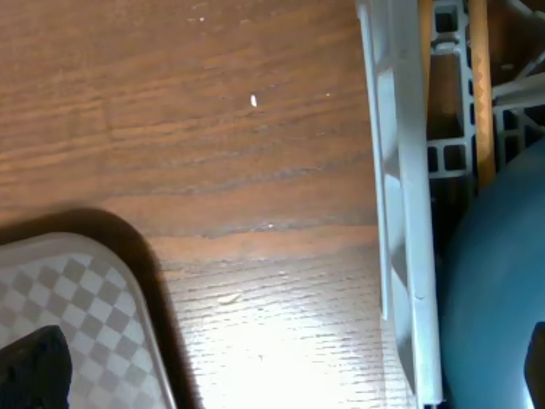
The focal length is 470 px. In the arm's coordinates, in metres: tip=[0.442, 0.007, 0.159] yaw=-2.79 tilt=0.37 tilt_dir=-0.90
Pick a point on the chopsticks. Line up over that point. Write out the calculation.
Chopsticks: pixel (479, 38)
Where the gripper would land: (324, 232)
Gap right in the image ≈ 0.071 m
Gap up in the image ≈ 0.098 m
Image right, in the arm's axes = (cos(yaw), sin(yaw)) = (cos(-2.79), sin(-2.79)) = (-0.939, -0.344)
Image up, in the arm's axes = (-sin(yaw), cos(yaw)) = (0.344, -0.939)
Move = gap right × image right + gap up × image up = 0.071 × (-0.939, -0.344) + 0.098 × (0.344, -0.939) = (-0.033, -0.116) m
Goal = tip + move = (0.442, 0.007) + (-0.033, -0.116) = (0.409, -0.109) m
Distance to move = √((-0.033)² + (-0.116)²) = 0.121 m
Lined up before moving (within 0.02 m)? 0.121 ≥ 0.02, so no
